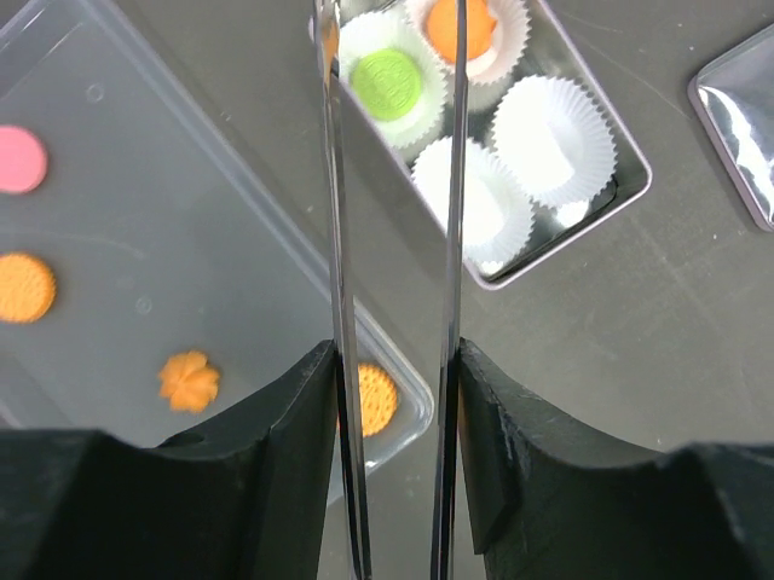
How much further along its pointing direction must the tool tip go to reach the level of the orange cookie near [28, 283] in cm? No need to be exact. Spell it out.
thirteen centimetres
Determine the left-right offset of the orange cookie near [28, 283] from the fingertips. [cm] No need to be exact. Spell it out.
left: twenty-five centimetres
